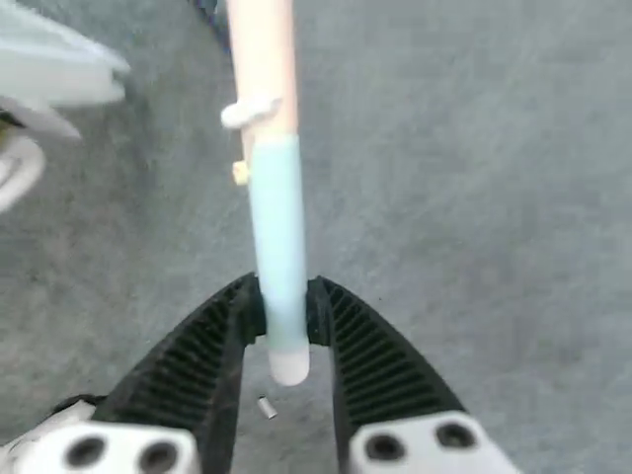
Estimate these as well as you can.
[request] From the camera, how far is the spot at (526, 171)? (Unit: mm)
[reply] 266
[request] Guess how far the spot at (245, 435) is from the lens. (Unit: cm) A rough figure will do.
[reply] 26
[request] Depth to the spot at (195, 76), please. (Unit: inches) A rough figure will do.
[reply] 9
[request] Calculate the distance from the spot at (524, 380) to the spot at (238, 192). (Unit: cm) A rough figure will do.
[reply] 21
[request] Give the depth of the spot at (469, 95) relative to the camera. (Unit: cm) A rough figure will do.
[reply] 25
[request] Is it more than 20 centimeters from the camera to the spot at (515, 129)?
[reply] yes
